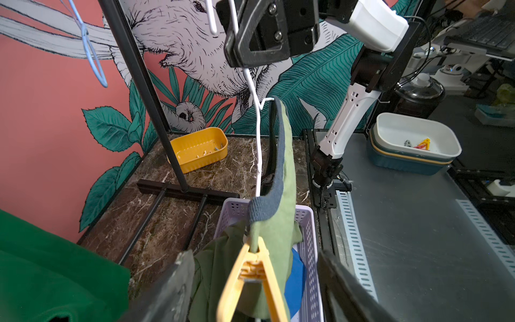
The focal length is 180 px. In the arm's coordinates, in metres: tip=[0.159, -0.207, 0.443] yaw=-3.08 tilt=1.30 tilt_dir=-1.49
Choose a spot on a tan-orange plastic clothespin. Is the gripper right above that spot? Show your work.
Tan-orange plastic clothespin: pixel (252, 276)
Spot straight below the gripper: (254, 266)
Error right in the picture: about -0.002 m
Error up in the picture: about -0.004 m
Picture right, in the arm's axes = (cos(yaw), sin(yaw)) = (cos(-3.08), sin(-3.08)) = (-0.998, -0.062)
Picture up, in the arm's axes = (-sin(yaw), cos(yaw)) = (0.062, -0.998)
Move = error right * picture right + error up * picture up = -0.002 * (-0.998, -0.062) + (-0.004) * (0.062, -0.998) = (0.002, 0.004) m
New position = tip + move = (0.159, -0.207) + (0.002, 0.004) = (0.161, -0.203) m
Length of the move = sqrt(0.002^2 + 0.004^2) = 0.004 m
Lined up (within 0.02 m)? 0.004 < 0.02, so yes
